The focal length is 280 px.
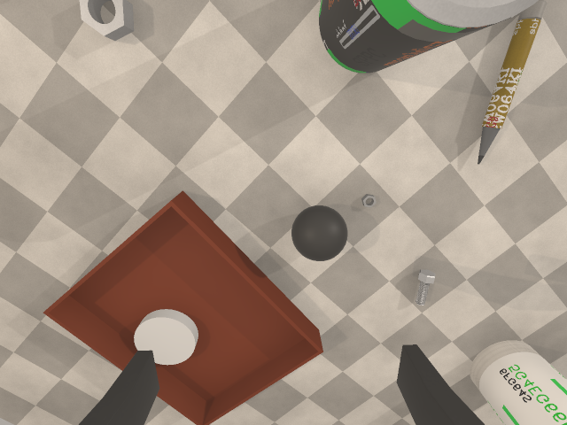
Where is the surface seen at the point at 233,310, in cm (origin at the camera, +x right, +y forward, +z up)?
(-4.6, 26.3, -9.0)

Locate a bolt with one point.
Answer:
[423,285]

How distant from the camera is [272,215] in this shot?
236mm

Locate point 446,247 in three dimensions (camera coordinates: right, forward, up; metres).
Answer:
(0.143, 0.250, -0.031)

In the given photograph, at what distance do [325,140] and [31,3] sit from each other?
21.3 centimetres

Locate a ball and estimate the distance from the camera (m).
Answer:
(319, 233), 0.198 m

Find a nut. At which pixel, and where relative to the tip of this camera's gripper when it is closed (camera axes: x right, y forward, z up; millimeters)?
[371,203], offset (73, 134, 61)

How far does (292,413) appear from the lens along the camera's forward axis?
31.4 cm

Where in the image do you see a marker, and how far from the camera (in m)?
[510, 73], 0.194 m

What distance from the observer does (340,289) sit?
26.2 centimetres

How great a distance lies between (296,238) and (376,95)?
119mm

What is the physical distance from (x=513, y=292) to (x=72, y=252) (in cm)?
39.9

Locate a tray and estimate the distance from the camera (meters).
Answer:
(204, 294), 0.256 meters

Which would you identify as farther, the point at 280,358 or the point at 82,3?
the point at 280,358

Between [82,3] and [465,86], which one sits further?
[465,86]

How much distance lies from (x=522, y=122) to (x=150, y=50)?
0.276 metres

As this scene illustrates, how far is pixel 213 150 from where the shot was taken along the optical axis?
0.217m

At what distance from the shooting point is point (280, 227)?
24.0 cm

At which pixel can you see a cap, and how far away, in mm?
[166,336], 256 mm

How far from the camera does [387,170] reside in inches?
8.89

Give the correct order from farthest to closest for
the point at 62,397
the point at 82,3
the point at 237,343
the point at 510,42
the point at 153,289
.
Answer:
1. the point at 62,397
2. the point at 237,343
3. the point at 153,289
4. the point at 510,42
5. the point at 82,3

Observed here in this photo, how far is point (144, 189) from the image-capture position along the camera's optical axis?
8.90 inches

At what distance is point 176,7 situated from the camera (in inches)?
7.34
